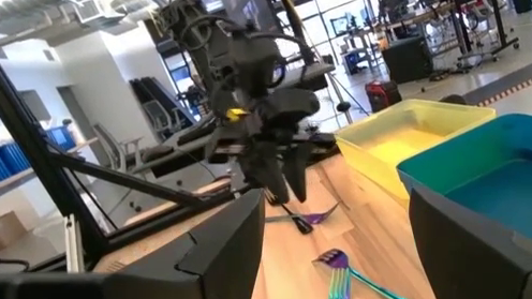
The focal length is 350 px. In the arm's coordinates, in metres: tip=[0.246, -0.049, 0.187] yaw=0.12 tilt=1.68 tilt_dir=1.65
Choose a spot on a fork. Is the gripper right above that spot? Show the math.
Fork: pixel (340, 279)
Going straight down, the gripper lands: below the image
Gap right in the image ~ -0.044 m
Gap up in the image ~ 0.234 m
Image right, in the arm's axes = (cos(yaw), sin(yaw)) = (cos(0.12), sin(0.12)) = (0.993, 0.120)
Image up, in the arm's axes = (-sin(yaw), cos(yaw)) = (-0.120, 0.993)
Move = gap right * image right + gap up * image up = -0.044 * (0.993, 0.120) + 0.234 * (-0.120, 0.993) = (-0.072, 0.227) m
Target = tip + move = (0.246, -0.049) + (-0.072, 0.227) = (0.174, 0.178) m
Distance to move = sqrt((-0.072)**2 + 0.227**2) = 0.238 m
Lined up (within 0.02 m)? 0.238 >= 0.02, so no
